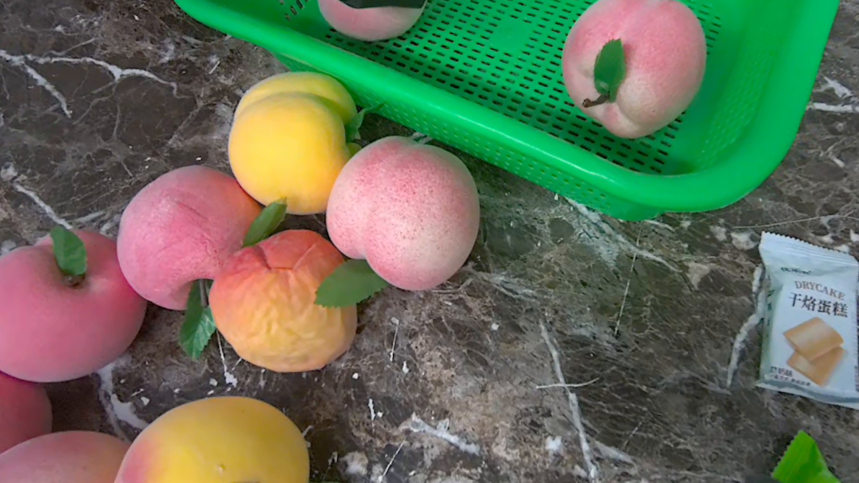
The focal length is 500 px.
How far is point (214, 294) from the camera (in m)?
0.26
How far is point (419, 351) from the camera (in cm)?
29.4
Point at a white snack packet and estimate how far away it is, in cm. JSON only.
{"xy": [810, 275], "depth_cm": 27.7}
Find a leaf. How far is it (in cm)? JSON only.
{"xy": [276, 210], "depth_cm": 26.7}
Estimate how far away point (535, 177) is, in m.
0.31
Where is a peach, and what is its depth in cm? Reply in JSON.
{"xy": [403, 204], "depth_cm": 24.5}
